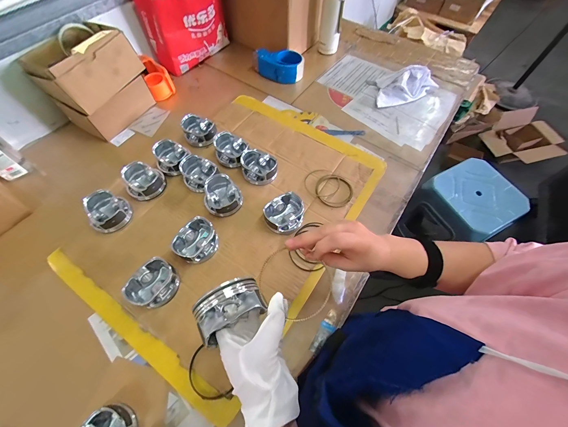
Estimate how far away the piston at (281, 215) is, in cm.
54.9
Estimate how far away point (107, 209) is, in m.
0.52
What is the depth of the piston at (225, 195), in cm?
55.7
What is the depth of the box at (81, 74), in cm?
60.5
